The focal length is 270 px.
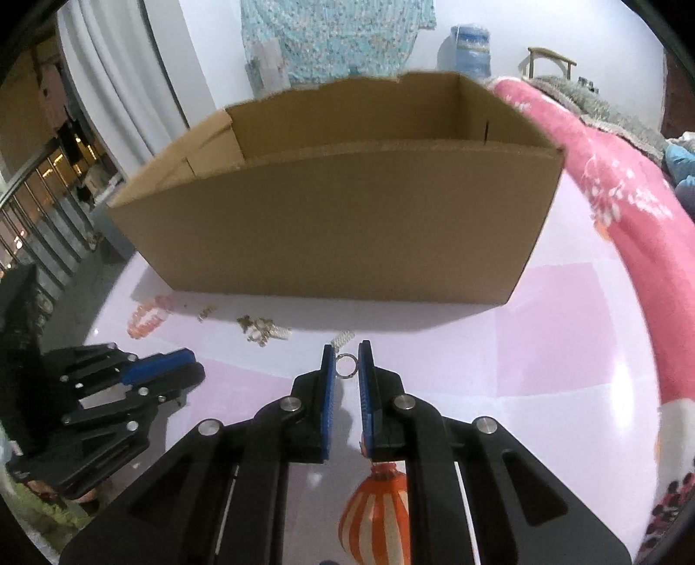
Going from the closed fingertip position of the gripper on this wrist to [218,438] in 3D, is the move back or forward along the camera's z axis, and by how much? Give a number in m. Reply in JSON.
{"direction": "back", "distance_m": 0.069}

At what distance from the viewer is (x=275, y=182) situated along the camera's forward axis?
0.112 meters

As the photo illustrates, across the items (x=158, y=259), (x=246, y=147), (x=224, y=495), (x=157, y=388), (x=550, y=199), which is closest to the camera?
(x=224, y=495)

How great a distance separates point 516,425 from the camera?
114 mm

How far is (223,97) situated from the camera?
50.16 inches

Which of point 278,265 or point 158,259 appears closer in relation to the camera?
point 278,265

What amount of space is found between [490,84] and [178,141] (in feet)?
2.450

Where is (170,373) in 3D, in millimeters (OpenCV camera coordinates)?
(-115, 57, 143)

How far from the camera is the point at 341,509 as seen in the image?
10.8 cm

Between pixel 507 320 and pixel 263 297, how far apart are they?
0.599 feet

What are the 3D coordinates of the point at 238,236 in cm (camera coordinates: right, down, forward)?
(-6.4, -3.0, 14.9)

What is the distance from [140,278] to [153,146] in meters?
1.248

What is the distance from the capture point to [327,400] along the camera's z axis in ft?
0.273

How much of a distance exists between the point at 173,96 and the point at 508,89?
1.839 m

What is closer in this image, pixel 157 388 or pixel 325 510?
pixel 325 510

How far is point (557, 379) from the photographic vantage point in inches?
4.75

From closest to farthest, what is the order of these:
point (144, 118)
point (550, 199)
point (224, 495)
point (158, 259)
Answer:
point (224, 495) → point (550, 199) → point (158, 259) → point (144, 118)

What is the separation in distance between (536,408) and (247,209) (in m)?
0.199

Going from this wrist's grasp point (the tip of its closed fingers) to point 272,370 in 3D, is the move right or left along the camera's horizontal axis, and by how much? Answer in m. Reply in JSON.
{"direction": "left", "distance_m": 0.049}

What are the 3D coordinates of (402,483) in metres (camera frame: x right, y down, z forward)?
(0.030, 0.104, 0.112)

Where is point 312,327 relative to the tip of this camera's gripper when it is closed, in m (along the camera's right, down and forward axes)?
(-0.023, -0.009, 0.053)

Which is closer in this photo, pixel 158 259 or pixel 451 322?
pixel 451 322

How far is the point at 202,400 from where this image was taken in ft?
0.525

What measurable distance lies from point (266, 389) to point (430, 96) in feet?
1.051

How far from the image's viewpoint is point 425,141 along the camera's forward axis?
27.6cm

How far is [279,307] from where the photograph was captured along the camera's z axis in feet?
0.648

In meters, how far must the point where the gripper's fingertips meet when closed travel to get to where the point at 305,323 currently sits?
0.064
